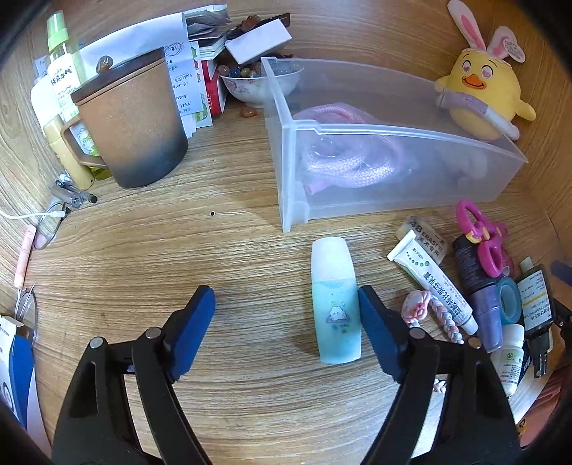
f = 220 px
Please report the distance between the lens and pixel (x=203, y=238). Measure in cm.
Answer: Relative to the camera, pixel (x=203, y=238) sits at a depth of 14.4 cm.
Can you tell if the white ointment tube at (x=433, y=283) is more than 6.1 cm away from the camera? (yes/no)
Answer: yes
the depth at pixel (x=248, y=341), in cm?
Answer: The camera sees pixel (x=248, y=341) at a depth of 10.7 cm.
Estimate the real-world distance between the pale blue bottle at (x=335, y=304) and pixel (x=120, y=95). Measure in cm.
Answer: The real-world distance between the pale blue bottle at (x=335, y=304) and pixel (x=120, y=95) is approximately 19.3 cm.
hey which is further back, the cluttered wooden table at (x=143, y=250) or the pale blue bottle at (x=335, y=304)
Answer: Comparing the pale blue bottle at (x=335, y=304) and the cluttered wooden table at (x=143, y=250), the more distant object is the cluttered wooden table.
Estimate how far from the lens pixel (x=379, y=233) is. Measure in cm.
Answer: Relative to the camera, pixel (x=379, y=233) sits at a depth of 14.7 cm.
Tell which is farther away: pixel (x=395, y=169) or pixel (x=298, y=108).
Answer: Of the two, pixel (x=395, y=169) and pixel (x=298, y=108), the farther is pixel (x=298, y=108).
